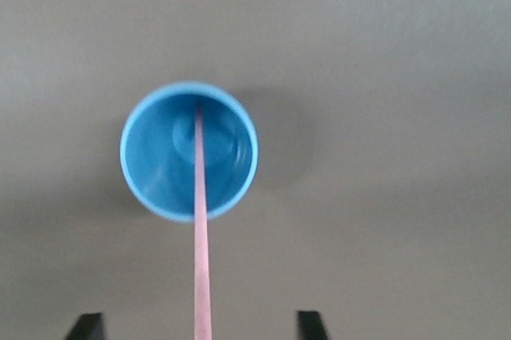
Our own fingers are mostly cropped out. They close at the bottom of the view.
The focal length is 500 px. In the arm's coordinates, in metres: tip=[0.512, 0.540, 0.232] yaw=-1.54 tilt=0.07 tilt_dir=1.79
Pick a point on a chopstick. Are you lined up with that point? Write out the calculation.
Chopstick: at (202, 278)
Where the gripper would land: (235, 190)
Offset right in the image: about -0.006 m
Offset up in the image: about -0.005 m
Image right, in the arm's axes = (cos(yaw), sin(yaw)) = (cos(-1.54), sin(-1.54)) = (0.031, -1.000)
Image up, in the arm's axes = (-sin(yaw), cos(yaw)) = (1.000, 0.031)
Move = offset right * image right + offset up * image up = -0.006 * (0.031, -1.000) + (-0.005) * (1.000, 0.031) = (-0.005, 0.006) m
Goal = tip + move = (0.512, 0.540) + (-0.005, 0.006) = (0.507, 0.546) m
Length of the move = sqrt((-0.005)^2 + 0.006^2) = 0.008 m
Lined up (within 0.02 m)? 0.008 < 0.02, so yes
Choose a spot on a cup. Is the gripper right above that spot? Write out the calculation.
Cup: at (155, 157)
Where the gripper would land: (235, 190)
Offset right in the image: about -0.052 m
Offset up in the image: about 0.034 m
Image right, in the arm's axes = (cos(yaw), sin(yaw)) = (cos(-1.54), sin(-1.54)) = (0.031, -1.000)
Image up, in the arm's axes = (-sin(yaw), cos(yaw)) = (1.000, 0.031)
Move = offset right * image right + offset up * image up = -0.052 * (0.031, -1.000) + 0.034 * (1.000, 0.031) = (0.032, 0.053) m
Goal = tip + move = (0.512, 0.540) + (0.032, 0.053) = (0.544, 0.593) m
Length of the move = sqrt(0.032^2 + 0.053^2) = 0.062 m
Lined up (within 0.02 m)? 0.062 >= 0.02, so no
